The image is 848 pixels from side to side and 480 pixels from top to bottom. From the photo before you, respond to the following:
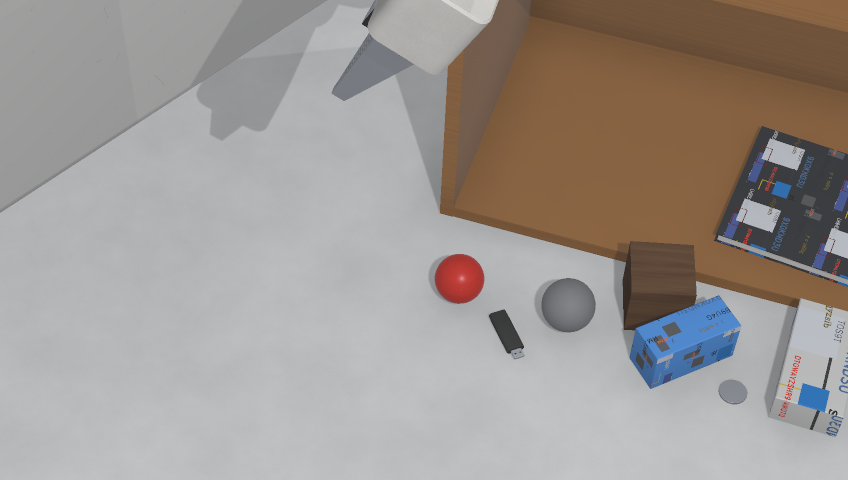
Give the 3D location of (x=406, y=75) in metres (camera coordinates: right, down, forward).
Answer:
(-0.014, -0.136, 1.364)

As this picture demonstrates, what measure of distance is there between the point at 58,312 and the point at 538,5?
1.542 feet

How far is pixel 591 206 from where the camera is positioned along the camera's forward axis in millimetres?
1266

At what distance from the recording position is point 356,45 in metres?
1.384

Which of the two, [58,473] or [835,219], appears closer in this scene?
[58,473]

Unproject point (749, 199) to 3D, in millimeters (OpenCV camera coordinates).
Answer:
(250, -31, 1263)

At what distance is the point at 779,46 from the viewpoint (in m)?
1.321

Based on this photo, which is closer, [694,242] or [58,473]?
[58,473]

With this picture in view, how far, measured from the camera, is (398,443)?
1141 millimetres

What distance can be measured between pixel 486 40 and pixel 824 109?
31.1 centimetres

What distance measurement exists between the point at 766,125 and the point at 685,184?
96 mm

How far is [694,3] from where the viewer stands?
1.316 metres

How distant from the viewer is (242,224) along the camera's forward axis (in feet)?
4.132

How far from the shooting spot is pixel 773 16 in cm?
130.0

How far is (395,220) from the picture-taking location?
4.154ft

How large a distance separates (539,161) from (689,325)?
20.3cm

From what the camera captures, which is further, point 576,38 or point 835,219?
point 576,38
